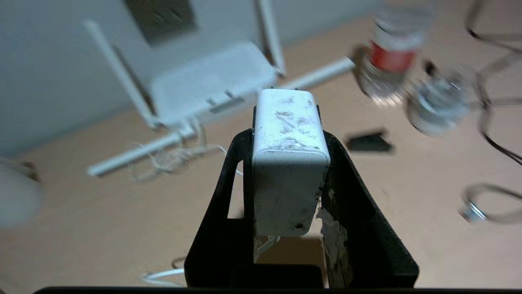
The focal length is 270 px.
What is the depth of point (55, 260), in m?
0.370
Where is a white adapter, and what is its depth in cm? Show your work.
Location: (290, 156)
Opposite edges: (252, 161), (328, 165)
Apparent span = √((328 − 252)² + (165 − 161)²) = 76 px
Actual span ≈ 2.8 cm
Distance = focal length × actual span ÷ apparent span = 270 × 2.8 ÷ 76 = 9.9 cm
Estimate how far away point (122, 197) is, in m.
0.403
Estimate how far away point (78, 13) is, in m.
0.359
